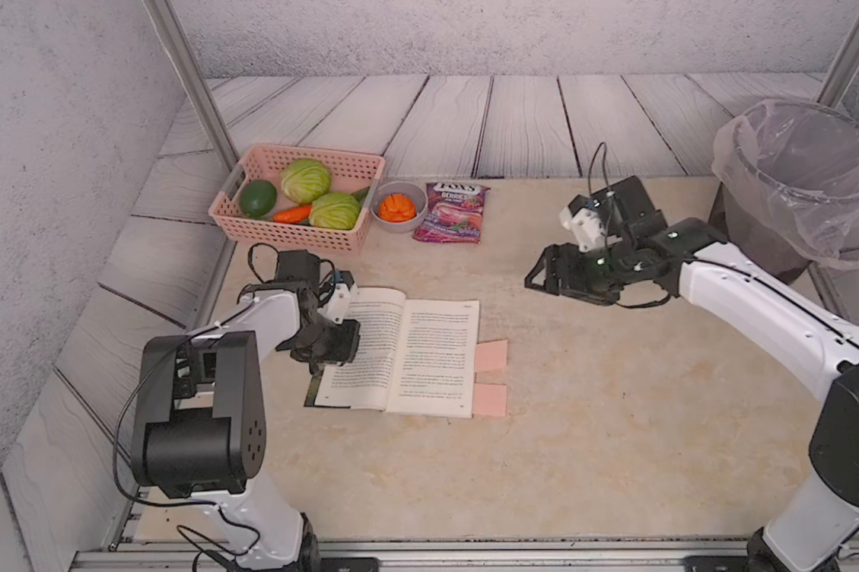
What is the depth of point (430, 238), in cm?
112.3
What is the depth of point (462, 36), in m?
1.019
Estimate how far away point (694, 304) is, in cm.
60.0
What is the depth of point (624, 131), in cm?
117.9
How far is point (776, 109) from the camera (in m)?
0.976
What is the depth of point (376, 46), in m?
1.034
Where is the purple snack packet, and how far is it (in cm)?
(451, 213), 114.8 cm
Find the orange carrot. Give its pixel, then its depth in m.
(297, 214), 1.131 m
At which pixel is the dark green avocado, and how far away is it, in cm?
(257, 196), 115.8 cm
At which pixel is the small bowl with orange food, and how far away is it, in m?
(396, 205), 1.102 m
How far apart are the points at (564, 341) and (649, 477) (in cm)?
24.7
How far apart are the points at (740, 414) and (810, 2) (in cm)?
69.4
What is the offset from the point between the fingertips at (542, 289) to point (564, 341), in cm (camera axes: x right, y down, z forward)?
5.3, 10.8, 14.6
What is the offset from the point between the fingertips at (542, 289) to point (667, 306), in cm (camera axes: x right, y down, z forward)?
13.7, 0.4, -14.7
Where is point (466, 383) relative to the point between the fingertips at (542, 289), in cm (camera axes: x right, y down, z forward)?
-11.4, 16.1, 7.8
